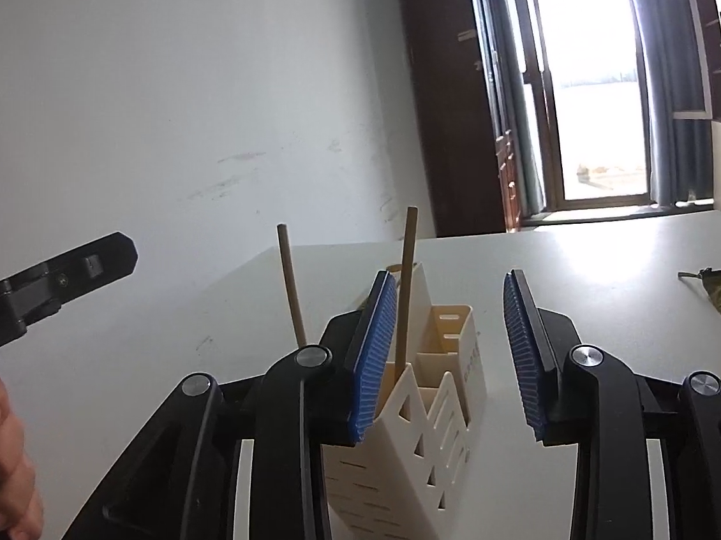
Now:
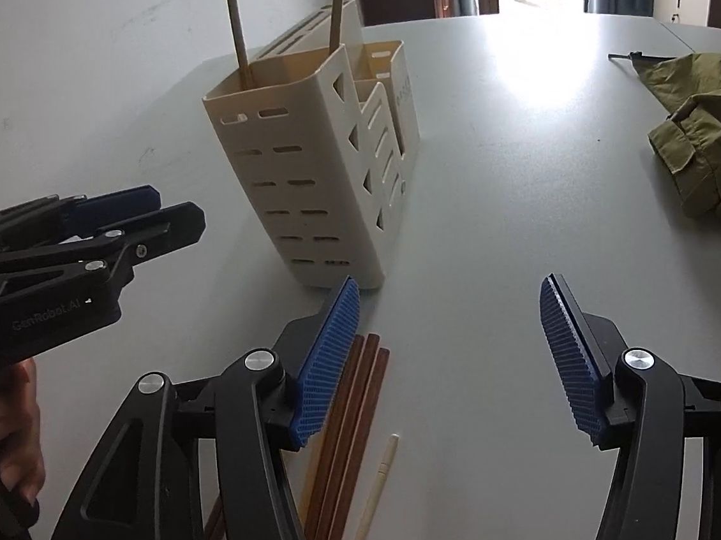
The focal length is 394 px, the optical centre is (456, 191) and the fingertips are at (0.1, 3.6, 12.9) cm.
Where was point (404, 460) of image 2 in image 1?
out of view
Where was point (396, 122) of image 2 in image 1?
[463, 399]
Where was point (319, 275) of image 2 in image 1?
[378, 539]
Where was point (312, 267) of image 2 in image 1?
[372, 534]
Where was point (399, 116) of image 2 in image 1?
[465, 391]
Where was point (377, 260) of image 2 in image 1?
[435, 536]
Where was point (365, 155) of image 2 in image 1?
[430, 455]
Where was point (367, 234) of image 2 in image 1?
[427, 520]
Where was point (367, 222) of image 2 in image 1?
[428, 510]
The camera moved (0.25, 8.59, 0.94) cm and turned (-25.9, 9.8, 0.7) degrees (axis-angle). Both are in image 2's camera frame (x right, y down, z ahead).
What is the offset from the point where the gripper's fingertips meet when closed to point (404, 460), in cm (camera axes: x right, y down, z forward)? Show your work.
In image 1: out of view, so can't triangulate
Estimated depth ≈ 18.0 cm
Right of the camera ≈ -2.9 cm
Down from the camera ≈ 14.9 cm
From the fingertips = (right, down, depth) - fingertips = (-2.9, 14.9, 18.0) - (0.1, 3.6, 12.9) = (-3.0, 11.3, 5.1) cm
Between the fingers? no
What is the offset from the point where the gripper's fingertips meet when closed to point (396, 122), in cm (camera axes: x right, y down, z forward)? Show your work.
In image 1: (463, 399)
Lens distortion: too large to triangulate
Estimated depth ≈ 33.2 cm
Right of the camera ≈ -5.2 cm
Down from the camera ≈ -5.9 cm
From the fingertips = (right, down, depth) - fingertips = (-5.2, -5.9, 33.2) - (0.1, 3.6, 12.9) = (-5.3, -9.5, 20.3) cm
Between the fingers? no
